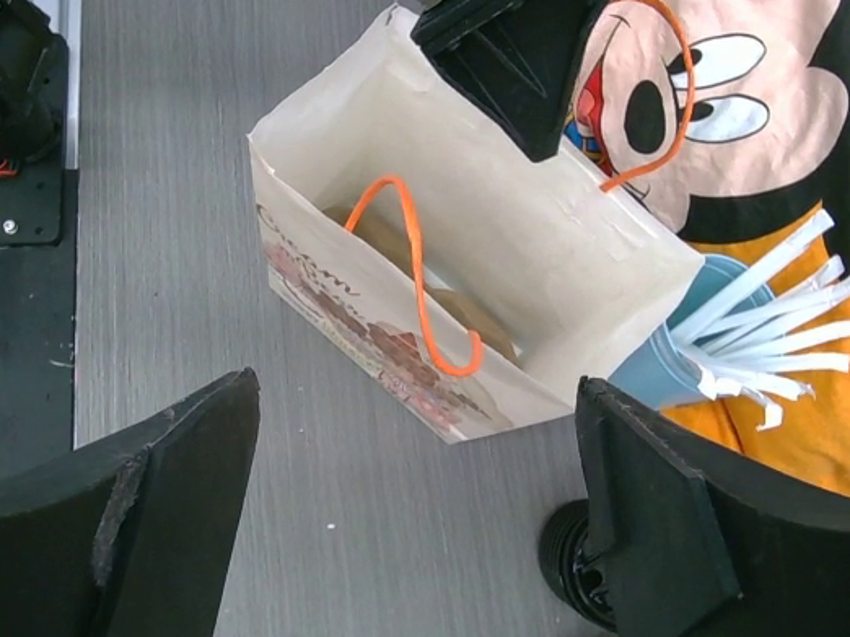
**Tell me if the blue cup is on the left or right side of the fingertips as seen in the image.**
right

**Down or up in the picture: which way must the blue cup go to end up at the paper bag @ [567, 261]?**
up

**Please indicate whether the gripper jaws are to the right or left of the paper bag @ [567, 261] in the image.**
left

